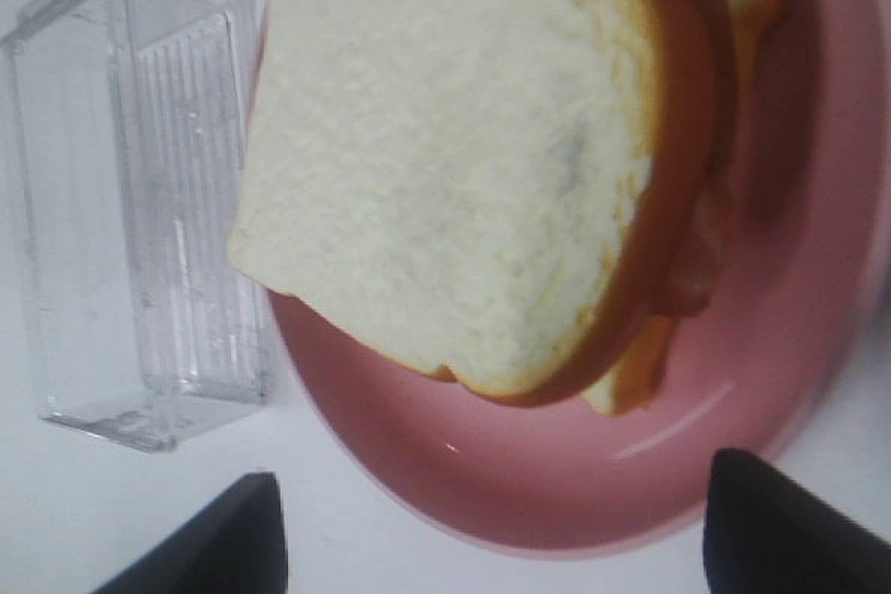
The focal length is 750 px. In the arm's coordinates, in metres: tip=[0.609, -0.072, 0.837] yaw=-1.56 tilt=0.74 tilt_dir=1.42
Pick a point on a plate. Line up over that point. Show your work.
Plate: at (561, 479)
Where the gripper would land: (720, 379)
Offset right in the picture ≈ -0.039 m
Offset up in the picture ≈ -0.038 m
Picture right, in the arm's axes = (cos(yaw), sin(yaw)) = (cos(-1.56), sin(-1.56)) = (0.011, -1.000)
Picture up, in the arm's axes = (-sin(yaw), cos(yaw)) = (1.000, 0.011)
Move = offset right · picture right + offset up · picture up = -0.039 · (0.011, -1.000) + (-0.038) · (1.000, 0.011) = (-0.038, 0.039) m
Goal = tip + move = (0.609, -0.072) + (-0.038, 0.039) = (0.571, -0.033) m
Distance to move = √((-0.038)² + 0.039²) = 0.054 m
Lined up before moving (within 0.02 m)? 0.054 ≥ 0.02, so no
